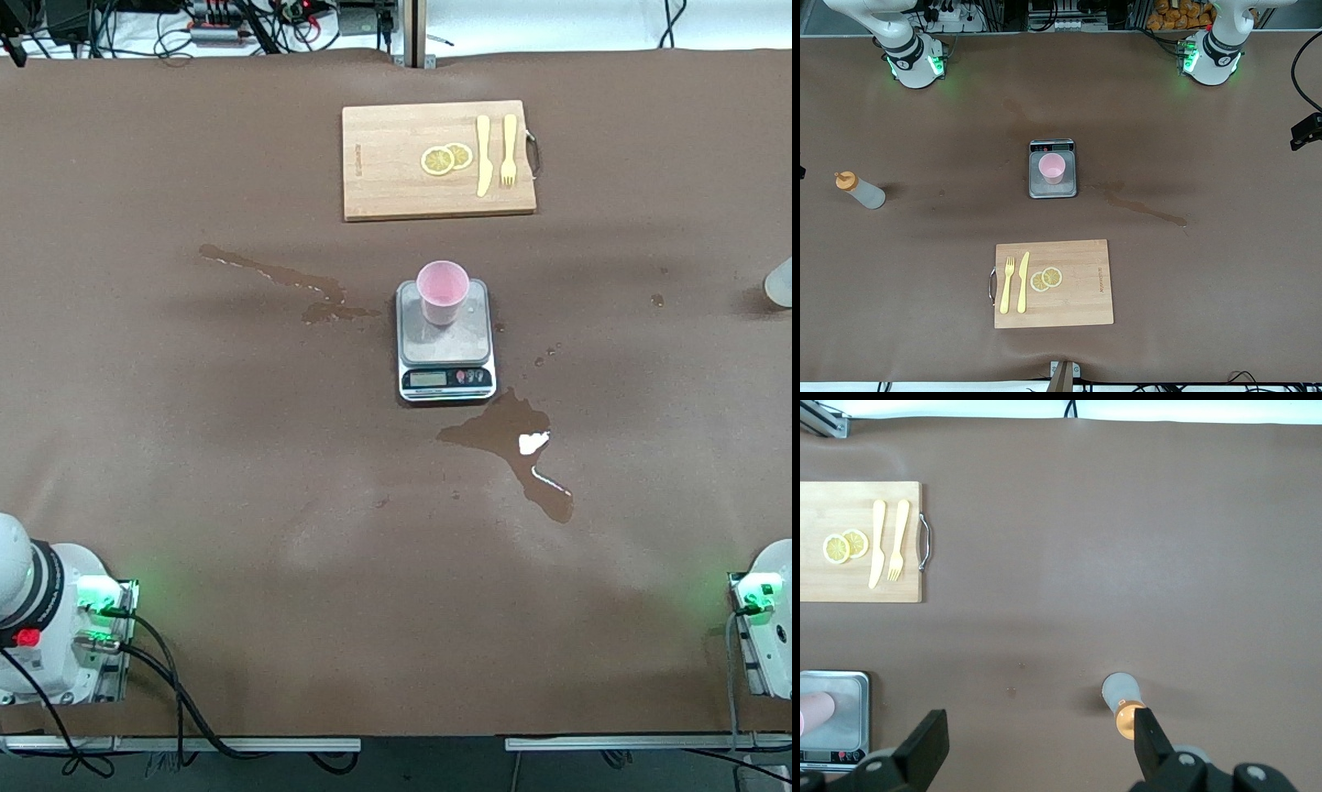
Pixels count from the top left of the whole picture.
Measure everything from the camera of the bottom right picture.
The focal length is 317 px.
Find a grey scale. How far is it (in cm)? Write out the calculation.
Position in the image: (836, 719)
Endpoints: (835, 670), (835, 772)
Span in the image = 772 − 670 = 102 px
True span ≈ 20.4 cm
Distance = focal length × true span ÷ span in the image = 317 × 20.4 ÷ 102 = 63.4 cm
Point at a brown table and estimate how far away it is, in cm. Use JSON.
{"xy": [1126, 522], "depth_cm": 61.2}
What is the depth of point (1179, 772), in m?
0.098
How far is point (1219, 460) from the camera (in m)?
0.600
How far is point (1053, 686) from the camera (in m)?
0.626
